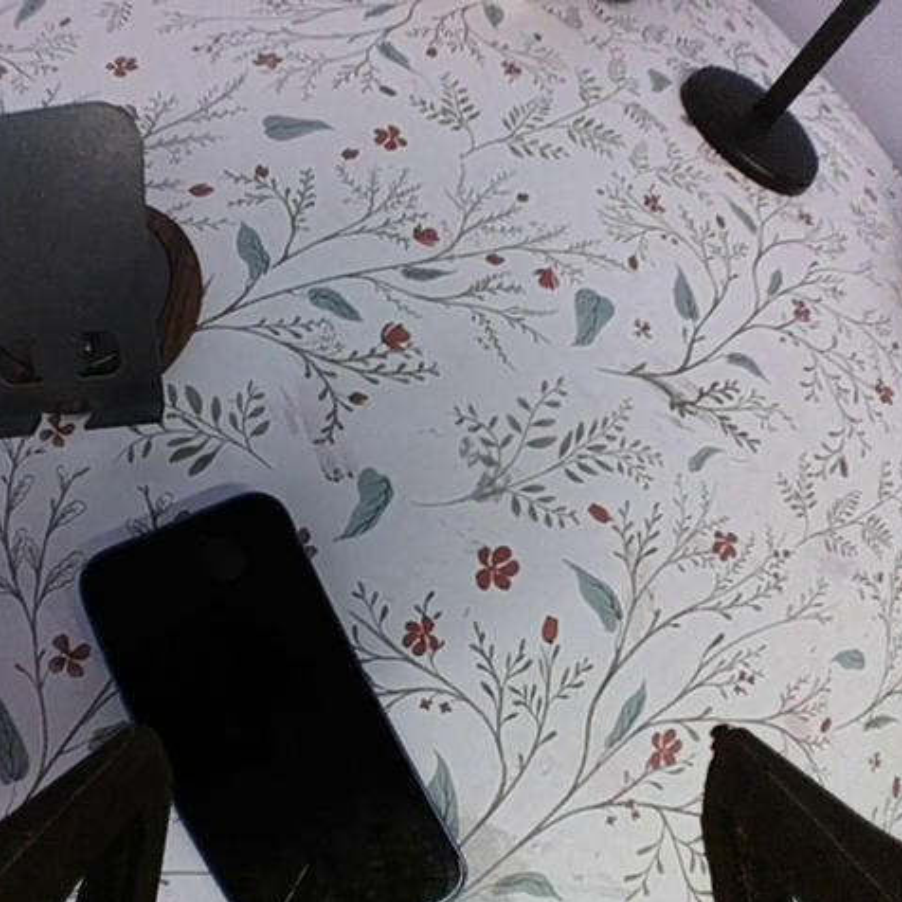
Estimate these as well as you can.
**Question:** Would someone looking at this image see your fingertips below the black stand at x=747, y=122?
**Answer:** yes

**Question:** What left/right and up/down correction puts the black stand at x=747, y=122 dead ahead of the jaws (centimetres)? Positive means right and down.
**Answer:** 20.9, -12.8

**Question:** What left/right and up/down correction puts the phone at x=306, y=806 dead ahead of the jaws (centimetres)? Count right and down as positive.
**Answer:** -3.8, 8.2

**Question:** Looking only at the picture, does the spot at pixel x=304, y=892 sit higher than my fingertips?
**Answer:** no

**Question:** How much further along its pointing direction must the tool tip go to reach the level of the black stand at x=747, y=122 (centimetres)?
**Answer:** 35.6

